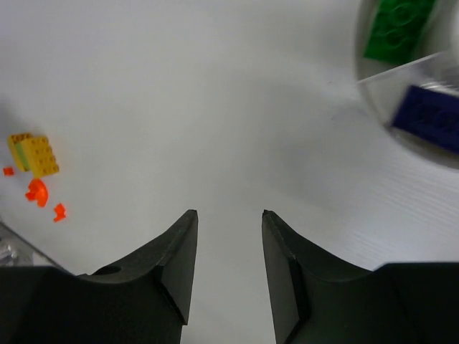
Of the two sideways gaps around the green lego at (400,21), is the gap to the left border the smaller one?
No.
To grab the green lego at (400,21) from the side while staying clear of the studded yellow brick at (37,150), approach from its right or left side, camera's view?
Right.
If the studded yellow brick at (37,150) and the green lego at (400,21) swapped places, would the studded yellow brick at (37,150) end up closer to the camera than it is now?
Yes.
Measuring the studded yellow brick at (37,150)'s sideways offset from the gripper along the camera's right-to-left axis, is it negative or positive?
Positive.
If a grayscale depth render shows close things white and distant things black, which would be blacker, the green lego at (400,21) or the studded yellow brick at (37,150)?
The studded yellow brick.
With y measured upward from the image's bottom edge, which of the studded yellow brick at (37,150) or the green lego at (400,21) comes first when sorting by y descending?
The green lego.
